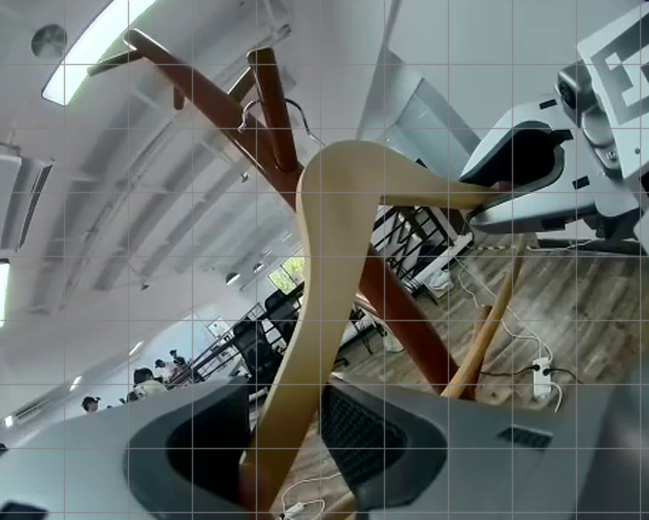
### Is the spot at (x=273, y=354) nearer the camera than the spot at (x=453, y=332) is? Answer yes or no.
No

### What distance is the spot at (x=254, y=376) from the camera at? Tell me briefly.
Close to 2.35 meters.

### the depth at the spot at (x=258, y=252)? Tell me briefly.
4.90 meters from the camera.

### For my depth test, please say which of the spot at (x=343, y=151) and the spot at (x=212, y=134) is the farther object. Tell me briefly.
Farther: the spot at (x=212, y=134)

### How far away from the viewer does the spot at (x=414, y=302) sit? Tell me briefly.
Roughly 0.19 meters.

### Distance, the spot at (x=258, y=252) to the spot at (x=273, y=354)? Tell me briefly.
Roughly 2.93 meters.

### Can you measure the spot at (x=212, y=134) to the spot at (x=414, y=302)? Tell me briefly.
Close to 3.57 meters.

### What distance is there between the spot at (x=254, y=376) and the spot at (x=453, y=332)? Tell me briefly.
2.23 meters

